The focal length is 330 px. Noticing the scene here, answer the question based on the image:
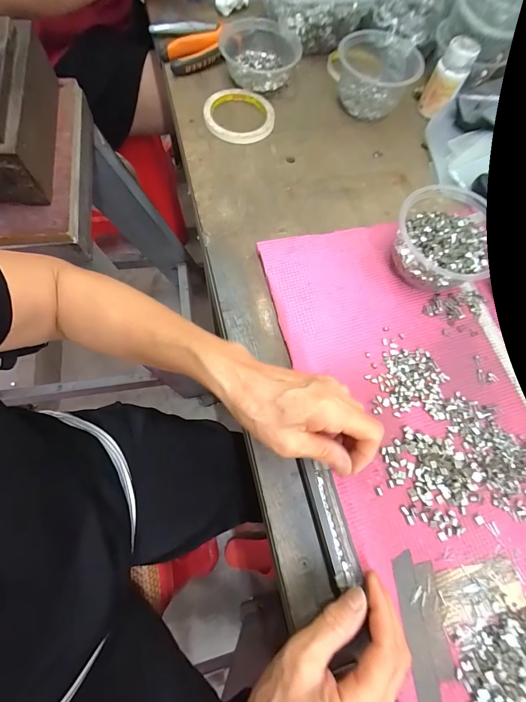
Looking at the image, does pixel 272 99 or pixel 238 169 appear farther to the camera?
pixel 272 99

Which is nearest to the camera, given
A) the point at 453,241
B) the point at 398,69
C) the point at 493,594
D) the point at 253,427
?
the point at 253,427

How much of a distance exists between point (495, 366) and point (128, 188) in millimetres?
724

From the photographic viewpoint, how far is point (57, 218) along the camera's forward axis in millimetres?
425

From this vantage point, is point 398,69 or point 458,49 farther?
point 398,69

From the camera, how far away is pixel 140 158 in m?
0.88

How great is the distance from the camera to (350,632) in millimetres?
221

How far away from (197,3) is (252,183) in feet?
1.32

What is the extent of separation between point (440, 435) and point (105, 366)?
0.98 metres

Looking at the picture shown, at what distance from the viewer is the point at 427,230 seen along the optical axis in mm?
358

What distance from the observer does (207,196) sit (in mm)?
414

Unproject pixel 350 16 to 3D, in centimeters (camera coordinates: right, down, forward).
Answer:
(12.9, -49.3, 48.1)

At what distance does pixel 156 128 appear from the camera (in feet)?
2.48

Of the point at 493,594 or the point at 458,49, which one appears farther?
the point at 458,49

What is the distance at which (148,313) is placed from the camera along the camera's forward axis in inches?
11.13

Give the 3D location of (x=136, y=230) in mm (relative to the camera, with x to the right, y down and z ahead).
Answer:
(-311, -296, 803)

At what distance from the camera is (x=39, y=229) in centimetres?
41.8

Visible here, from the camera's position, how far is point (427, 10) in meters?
0.50

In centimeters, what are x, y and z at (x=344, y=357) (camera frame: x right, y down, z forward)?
(8.5, 0.7, 34.3)

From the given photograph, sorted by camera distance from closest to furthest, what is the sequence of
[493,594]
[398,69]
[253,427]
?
[253,427] < [493,594] < [398,69]

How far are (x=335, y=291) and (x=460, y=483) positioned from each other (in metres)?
0.23

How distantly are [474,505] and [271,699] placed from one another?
0.23 m

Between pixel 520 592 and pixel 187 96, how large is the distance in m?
0.67
